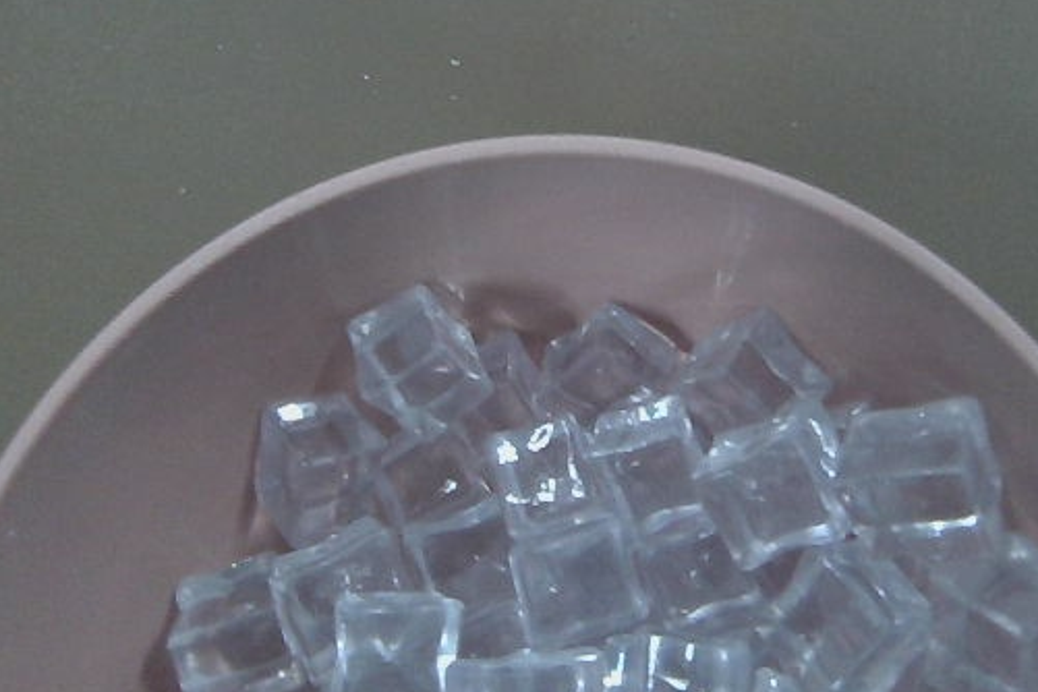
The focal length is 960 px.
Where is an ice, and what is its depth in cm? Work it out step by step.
Position in the image: (394, 635)
Edge pixels: (335, 659), (444, 669)
Size in the image = √((444 - 335)² + (669 - 659)²) = 109 px
Real size ≈ 2.1 cm
Depth = focal length × real size / size in the image = 960 × 2.1 / 109 = 18.5 cm
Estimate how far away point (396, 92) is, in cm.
26.8
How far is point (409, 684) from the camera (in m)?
0.177
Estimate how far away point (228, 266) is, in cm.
16.6
